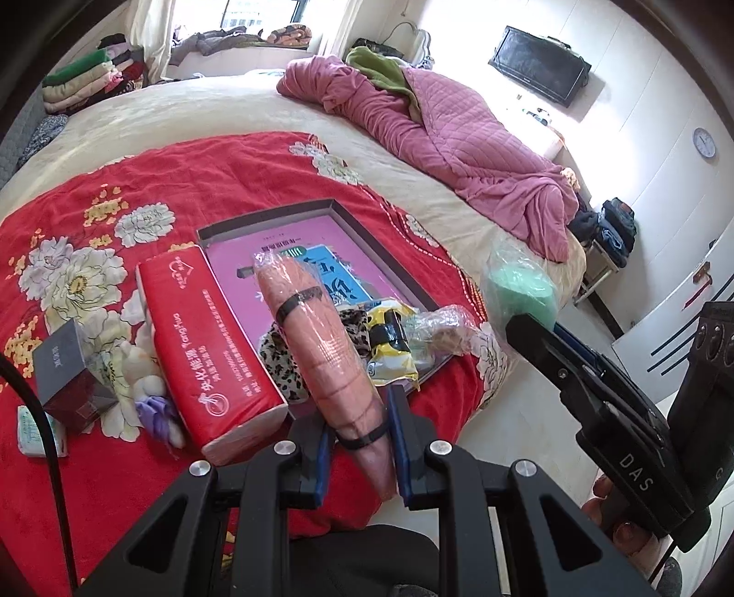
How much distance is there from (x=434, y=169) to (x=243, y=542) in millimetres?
819

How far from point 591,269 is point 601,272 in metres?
0.091

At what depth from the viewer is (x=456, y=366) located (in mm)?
345

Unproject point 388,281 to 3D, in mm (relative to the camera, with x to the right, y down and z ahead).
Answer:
(34, -57, 395)

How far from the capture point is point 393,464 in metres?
0.092

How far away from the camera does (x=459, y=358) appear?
13.80 inches

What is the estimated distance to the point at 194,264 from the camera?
0.216 metres

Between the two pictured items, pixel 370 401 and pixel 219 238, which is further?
pixel 219 238

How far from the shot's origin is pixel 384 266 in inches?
15.57

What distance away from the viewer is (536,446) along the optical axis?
85.7 cm

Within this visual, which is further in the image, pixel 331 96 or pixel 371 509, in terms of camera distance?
pixel 331 96

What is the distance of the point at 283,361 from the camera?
0.767 ft

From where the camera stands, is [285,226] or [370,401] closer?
[370,401]

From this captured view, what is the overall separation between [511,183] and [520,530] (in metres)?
0.875

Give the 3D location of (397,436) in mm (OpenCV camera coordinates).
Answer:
(11, 37, 85)

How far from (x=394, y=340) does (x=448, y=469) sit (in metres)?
0.206

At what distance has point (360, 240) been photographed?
41.3 cm

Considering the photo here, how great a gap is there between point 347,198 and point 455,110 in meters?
0.671

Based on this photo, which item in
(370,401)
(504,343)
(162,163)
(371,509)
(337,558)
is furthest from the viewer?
(162,163)

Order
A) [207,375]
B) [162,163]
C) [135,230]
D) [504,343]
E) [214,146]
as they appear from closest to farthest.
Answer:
[504,343] < [207,375] < [135,230] < [162,163] < [214,146]

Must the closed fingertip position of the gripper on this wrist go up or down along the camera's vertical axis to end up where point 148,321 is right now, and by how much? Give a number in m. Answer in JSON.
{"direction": "up", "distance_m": 0.035}

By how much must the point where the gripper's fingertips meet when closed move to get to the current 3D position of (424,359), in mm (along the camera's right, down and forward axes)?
(67, 8, 176)

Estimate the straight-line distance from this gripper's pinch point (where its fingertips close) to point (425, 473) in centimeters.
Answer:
6.3

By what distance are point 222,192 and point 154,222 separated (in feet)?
0.426

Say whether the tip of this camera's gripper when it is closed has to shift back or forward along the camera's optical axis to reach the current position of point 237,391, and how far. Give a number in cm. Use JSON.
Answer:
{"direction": "forward", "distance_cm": 4.3}

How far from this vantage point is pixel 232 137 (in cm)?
50.8

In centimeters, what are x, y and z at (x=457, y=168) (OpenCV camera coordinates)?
(25.1, -41.2, 65.4)
